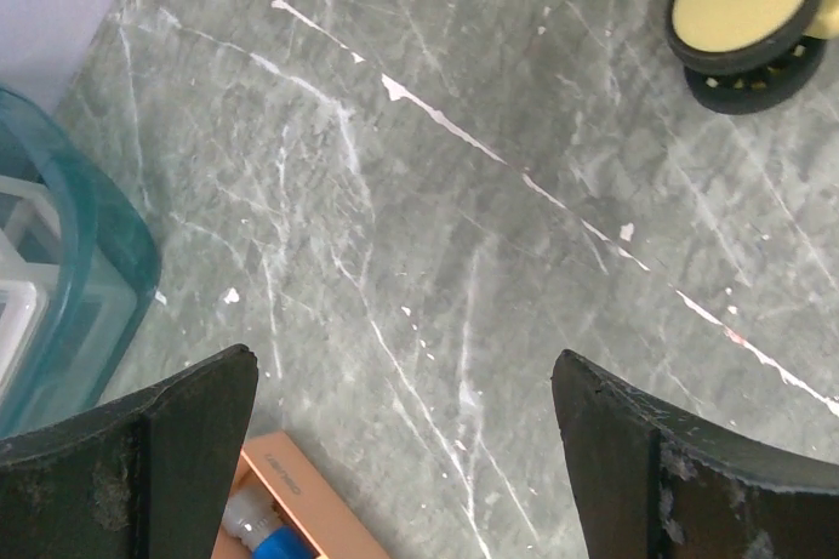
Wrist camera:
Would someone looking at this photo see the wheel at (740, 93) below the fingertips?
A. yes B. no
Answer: B.
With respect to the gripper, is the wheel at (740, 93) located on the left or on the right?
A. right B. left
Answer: A.
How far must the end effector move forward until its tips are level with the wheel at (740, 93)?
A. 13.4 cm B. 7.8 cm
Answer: A.
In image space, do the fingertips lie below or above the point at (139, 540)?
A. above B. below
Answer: A.
